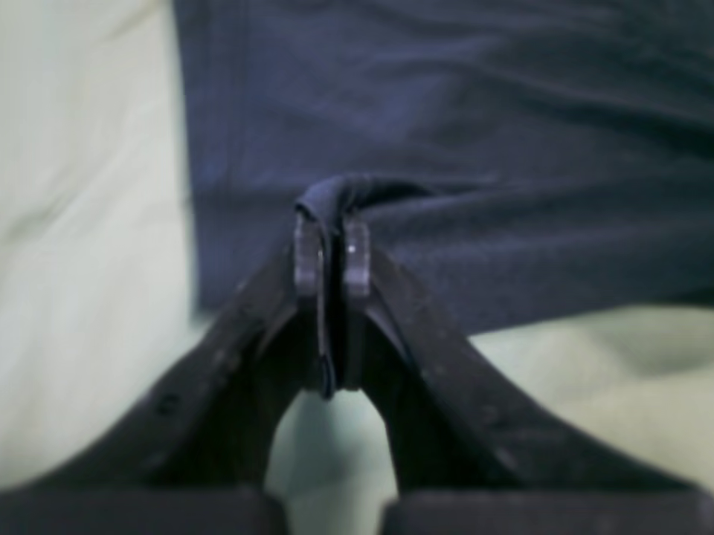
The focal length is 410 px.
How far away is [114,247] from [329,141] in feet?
0.386

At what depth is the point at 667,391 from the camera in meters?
0.197

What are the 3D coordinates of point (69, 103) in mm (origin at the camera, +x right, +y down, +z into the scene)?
(-151, -86, 203)

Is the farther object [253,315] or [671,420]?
[671,420]

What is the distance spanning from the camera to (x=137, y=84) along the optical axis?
213 millimetres

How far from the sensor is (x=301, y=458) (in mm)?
163

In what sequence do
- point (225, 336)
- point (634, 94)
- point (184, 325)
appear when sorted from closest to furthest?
point (225, 336) → point (184, 325) → point (634, 94)

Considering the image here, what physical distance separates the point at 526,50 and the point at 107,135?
245mm

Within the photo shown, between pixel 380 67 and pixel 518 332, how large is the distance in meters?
0.165

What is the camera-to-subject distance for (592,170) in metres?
0.230

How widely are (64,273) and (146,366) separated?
58 millimetres

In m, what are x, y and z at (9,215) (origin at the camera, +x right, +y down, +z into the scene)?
(-0.163, -0.025, 0.180)

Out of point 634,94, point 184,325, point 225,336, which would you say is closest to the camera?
point 225,336

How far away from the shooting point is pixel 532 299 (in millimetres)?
198

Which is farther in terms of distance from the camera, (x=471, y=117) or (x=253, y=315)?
(x=471, y=117)

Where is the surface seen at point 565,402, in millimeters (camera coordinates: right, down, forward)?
(95, 62, 189)

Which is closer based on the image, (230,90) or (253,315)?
(253,315)

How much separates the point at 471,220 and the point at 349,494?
135 millimetres

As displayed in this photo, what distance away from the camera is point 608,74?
252 mm

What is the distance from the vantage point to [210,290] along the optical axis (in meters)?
0.182

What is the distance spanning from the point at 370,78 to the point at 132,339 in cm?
18.5

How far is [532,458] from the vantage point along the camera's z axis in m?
0.051

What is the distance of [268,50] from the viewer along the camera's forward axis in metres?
0.237
